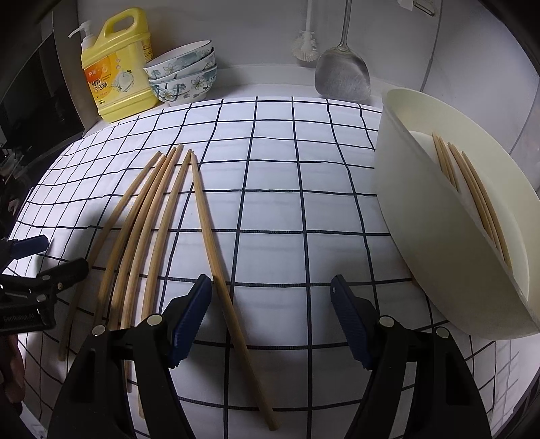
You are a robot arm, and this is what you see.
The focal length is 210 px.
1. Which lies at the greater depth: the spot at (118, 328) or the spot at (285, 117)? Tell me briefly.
The spot at (285, 117).
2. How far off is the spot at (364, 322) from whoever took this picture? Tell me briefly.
Estimated at 7.3 centimetres.
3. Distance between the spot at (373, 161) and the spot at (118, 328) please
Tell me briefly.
That's roughly 27.1 centimetres.
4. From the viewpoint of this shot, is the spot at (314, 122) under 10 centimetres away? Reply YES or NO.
NO
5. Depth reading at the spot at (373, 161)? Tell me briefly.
About 19.3 centimetres from the camera.
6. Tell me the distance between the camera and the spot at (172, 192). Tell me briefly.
About 16.4 centimetres from the camera.
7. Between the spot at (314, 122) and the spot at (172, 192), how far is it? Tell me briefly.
It comes to 18.1 centimetres.
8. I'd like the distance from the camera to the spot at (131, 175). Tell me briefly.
Around 18.2 centimetres.
